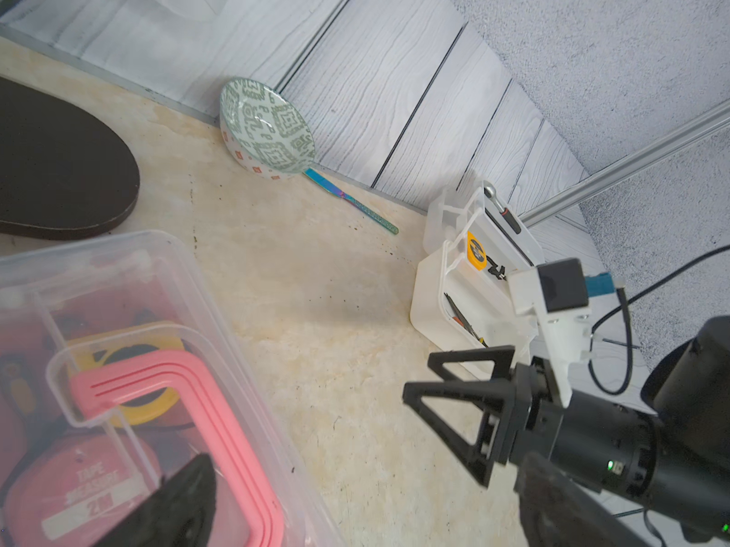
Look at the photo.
* **approach-axis distance from the gripper tips to the iridescent knife:** 42.2 cm
* **lateral and vertical TCP move to the iridescent knife:** left 5.6 cm / up 1.7 cm
